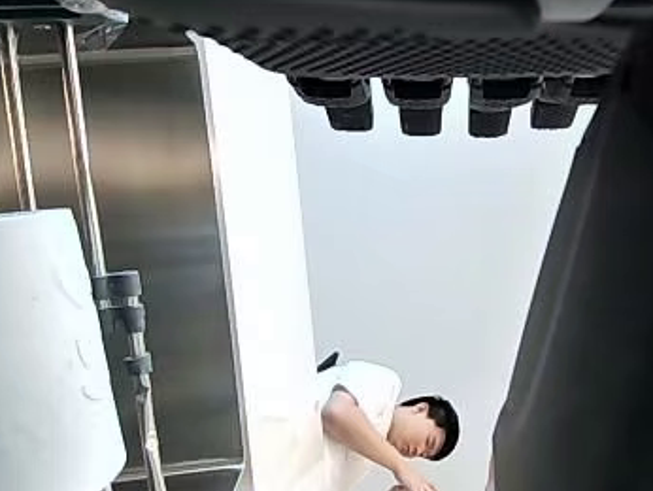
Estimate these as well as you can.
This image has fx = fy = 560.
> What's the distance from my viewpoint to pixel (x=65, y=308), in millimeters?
Estimated at 297 mm.
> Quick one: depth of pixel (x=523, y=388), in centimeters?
Somewhere near 7.0 cm.
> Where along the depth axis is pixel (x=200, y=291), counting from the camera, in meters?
0.550 m or so.
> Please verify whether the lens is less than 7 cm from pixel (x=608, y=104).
Yes
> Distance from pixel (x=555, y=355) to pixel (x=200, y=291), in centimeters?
Estimated: 51.0 cm.
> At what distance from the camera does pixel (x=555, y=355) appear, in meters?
I'd estimate 0.060 m.
